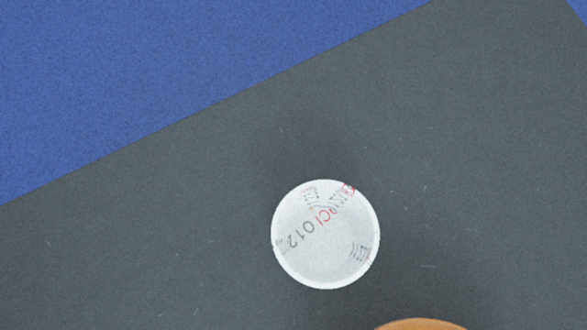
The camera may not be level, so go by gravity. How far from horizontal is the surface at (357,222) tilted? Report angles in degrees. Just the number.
76

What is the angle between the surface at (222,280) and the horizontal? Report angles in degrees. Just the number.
0

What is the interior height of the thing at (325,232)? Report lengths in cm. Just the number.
6.9

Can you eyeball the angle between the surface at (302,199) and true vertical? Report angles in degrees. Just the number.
9

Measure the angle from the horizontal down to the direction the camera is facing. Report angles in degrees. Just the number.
75

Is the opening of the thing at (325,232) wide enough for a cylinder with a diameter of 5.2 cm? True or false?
True.

